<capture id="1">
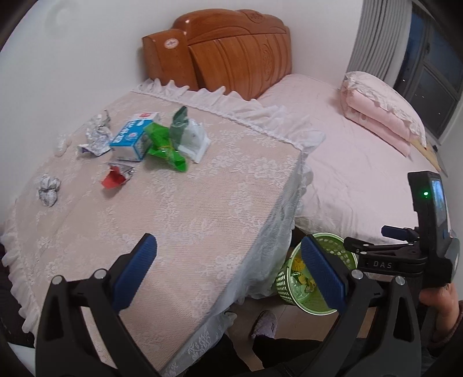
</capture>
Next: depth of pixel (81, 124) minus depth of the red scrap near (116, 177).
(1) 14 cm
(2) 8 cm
1
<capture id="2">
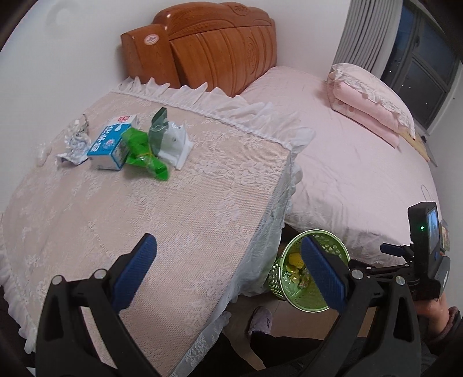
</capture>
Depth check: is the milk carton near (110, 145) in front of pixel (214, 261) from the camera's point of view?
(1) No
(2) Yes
1
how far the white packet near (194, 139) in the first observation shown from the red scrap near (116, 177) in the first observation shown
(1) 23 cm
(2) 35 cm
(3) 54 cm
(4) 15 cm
4
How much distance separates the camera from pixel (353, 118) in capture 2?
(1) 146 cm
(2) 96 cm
2
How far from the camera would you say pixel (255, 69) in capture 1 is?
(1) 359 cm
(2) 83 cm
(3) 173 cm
2
